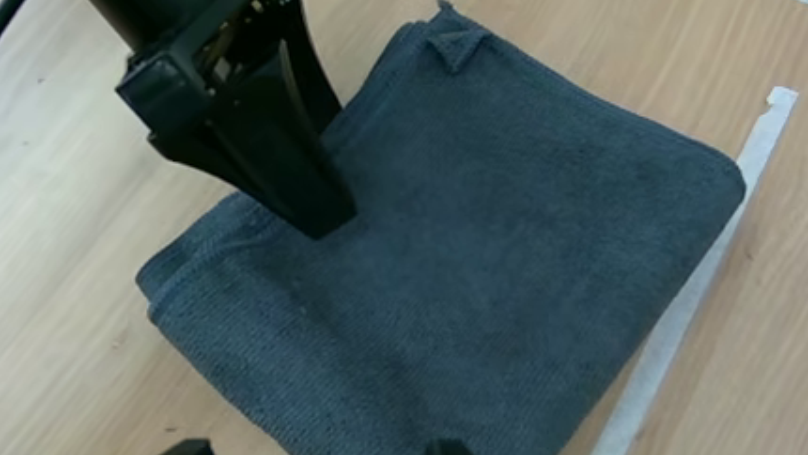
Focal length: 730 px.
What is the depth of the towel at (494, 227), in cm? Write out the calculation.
Real size ≈ 20.2 cm
Edge pixels: (276, 438), (619, 108)
Size in the image = √((619 - 276)² + (438 - 108)²) = 476 px
Depth = focal length × real size / size in the image = 730 × 20.2 / 476 = 31.0 cm
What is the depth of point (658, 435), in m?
0.293
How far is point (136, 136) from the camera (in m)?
0.367
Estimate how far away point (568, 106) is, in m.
0.326
